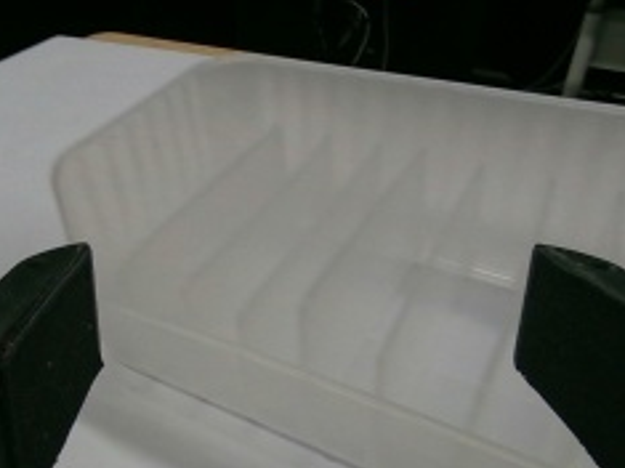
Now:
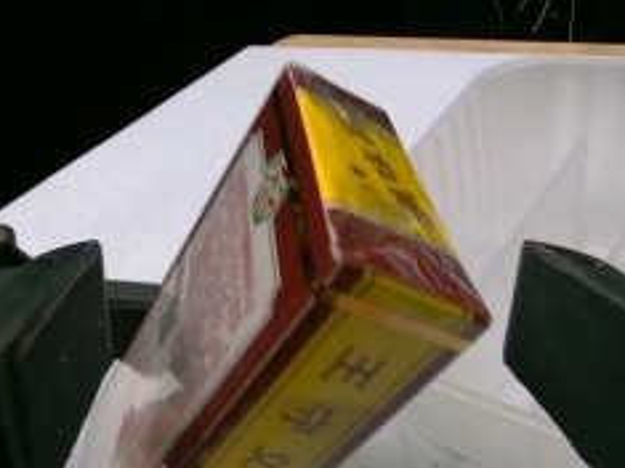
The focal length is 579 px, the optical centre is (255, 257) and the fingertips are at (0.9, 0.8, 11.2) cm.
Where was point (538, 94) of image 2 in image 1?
[244, 86]
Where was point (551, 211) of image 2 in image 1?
[243, 180]
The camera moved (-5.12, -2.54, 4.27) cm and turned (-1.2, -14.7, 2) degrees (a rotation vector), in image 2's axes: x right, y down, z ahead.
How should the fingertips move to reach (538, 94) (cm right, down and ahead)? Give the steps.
Same point in image 1: (244, 86)
Lens distortion: small
Without the rotation = (244, 86) rotated by (1.2, 14.7, -2) degrees = (389, 66)
Disparity in x = 389 − 538 = -149 px
Pixels from centre = 389 − 255 = 134 px
Depth = (focal length × move right − pixels from centre × move ahead) ÷ disparity = (579 × (-5.12) − 134 × 4.27) ÷ (-149) = (-2964.48 − 572.18) ÷ (-149) = -3536.66 ÷ (-149) = 23.7 cm
Right of the camera = (x − centre x) × depth ÷ focal length = (538 − 255) × 23.7 ÷ 579 = 11.6 cm
Down from the camera = (y − centre y) × depth ÷ focal length = (94 − 257) × 23.7 ÷ 579 = -6.7 cm
From the fingertips = (right, down, depth) − fingertips = (11.6, -6.7, 23.7) − (0.9, 0.8, 11.2) = (10.7, -7.5, 12.5) cm
Between the fingers? no
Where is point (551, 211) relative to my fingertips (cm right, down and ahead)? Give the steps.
Same point in image 1: (243, 180)
Lens distortion: small
Without the rotation = (243, 180) rotated by (1.2, 14.7, -2) degrees = (391, 163)
Disparity in x = 391 − 551 = -160 px
Pixels from centre = 391 − 255 = 136 px
Depth = (focal length × move right − pixels from centre × move ahead) ÷ disparity = (579 × (-5.12) − 136 × 4.27) ÷ (-160) = (-2964.48 − 580.72) ÷ (-160) = -3545.2 ÷ (-160) = 22.2 cm
Right of the camera = (x − centre x) × depth ÷ focal length = (551 − 255) × 22.2 ÷ 579 = 11.3 cm
Down from the camera = (y − centre y) × depth ÷ focal length = (211 − 257) × 22.2 ÷ 579 = -1.8 cm
From the fingertips = (right, down, depth) − fingertips = (11.3, -1.8, 22.2) − (0.9, 0.8, 11.2) = (10.4, -2.6, 11.0) cm
Between the fingers? no
